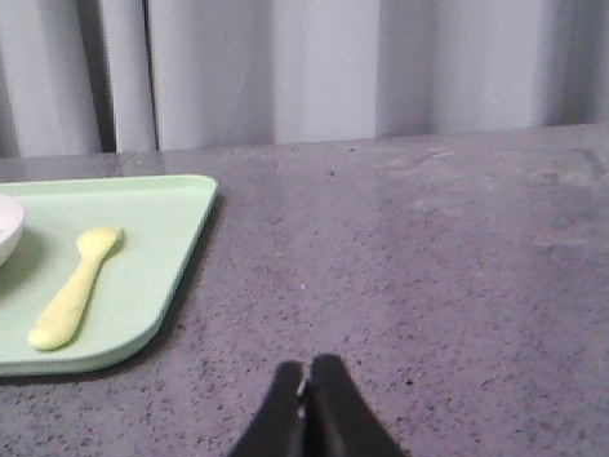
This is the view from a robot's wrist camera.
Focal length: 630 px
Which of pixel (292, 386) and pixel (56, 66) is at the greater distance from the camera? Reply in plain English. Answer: Ranking pixel (292, 386) and pixel (56, 66) by depth, the farther comes out as pixel (56, 66).
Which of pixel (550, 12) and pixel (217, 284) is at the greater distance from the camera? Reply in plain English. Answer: Ranking pixel (550, 12) and pixel (217, 284) by depth, the farther comes out as pixel (550, 12).
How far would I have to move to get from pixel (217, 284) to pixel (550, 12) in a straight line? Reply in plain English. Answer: The actual distance between pixel (217, 284) and pixel (550, 12) is close to 457 mm.
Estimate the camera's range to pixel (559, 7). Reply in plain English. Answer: The range from the camera to pixel (559, 7) is 627 mm.
